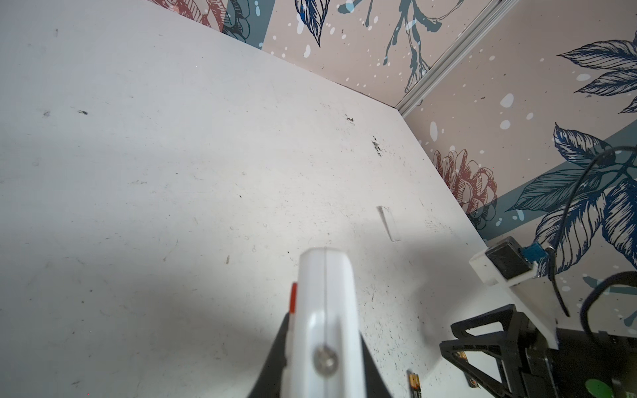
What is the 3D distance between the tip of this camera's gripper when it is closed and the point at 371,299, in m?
0.222

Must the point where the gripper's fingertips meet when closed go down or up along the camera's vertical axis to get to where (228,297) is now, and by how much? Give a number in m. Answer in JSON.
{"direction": "down", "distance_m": 0.036}

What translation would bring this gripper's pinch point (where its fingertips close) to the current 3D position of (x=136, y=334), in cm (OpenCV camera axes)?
(-12.7, 4.2, 6.4)

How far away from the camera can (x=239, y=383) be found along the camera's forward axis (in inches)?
6.87

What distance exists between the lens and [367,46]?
0.621 meters

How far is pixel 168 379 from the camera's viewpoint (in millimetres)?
155

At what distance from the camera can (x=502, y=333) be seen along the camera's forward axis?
9.04 inches

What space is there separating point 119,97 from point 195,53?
0.517 ft

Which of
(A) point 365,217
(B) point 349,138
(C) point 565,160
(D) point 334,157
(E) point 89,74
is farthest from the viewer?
(C) point 565,160

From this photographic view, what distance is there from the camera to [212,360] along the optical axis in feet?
0.568

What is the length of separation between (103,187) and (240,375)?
18.7 cm

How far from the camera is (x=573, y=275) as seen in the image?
52.4cm

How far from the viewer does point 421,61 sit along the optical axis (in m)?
0.726

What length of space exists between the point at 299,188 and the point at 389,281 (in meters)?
0.183

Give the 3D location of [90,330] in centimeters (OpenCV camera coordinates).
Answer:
(-14.9, 8.4, 14.7)

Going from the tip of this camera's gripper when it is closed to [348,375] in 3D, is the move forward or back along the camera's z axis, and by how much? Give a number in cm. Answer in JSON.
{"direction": "back", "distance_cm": 3.9}

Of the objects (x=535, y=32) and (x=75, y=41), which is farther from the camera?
(x=535, y=32)

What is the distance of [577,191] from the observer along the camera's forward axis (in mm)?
517

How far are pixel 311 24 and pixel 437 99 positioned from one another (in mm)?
497

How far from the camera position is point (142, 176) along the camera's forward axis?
0.704 ft

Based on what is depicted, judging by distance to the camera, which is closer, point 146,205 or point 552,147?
point 146,205

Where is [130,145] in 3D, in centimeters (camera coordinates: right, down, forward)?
(-18.7, -4.6, 22.4)

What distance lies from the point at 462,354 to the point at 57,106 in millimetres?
488

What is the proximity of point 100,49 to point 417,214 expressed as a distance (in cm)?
55.5

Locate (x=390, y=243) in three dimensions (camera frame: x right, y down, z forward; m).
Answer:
(0.123, 0.078, 0.375)

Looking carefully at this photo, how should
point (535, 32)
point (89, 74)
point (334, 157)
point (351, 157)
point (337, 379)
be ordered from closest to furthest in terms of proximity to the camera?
1. point (337, 379)
2. point (89, 74)
3. point (334, 157)
4. point (351, 157)
5. point (535, 32)

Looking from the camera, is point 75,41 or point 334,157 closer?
point 75,41
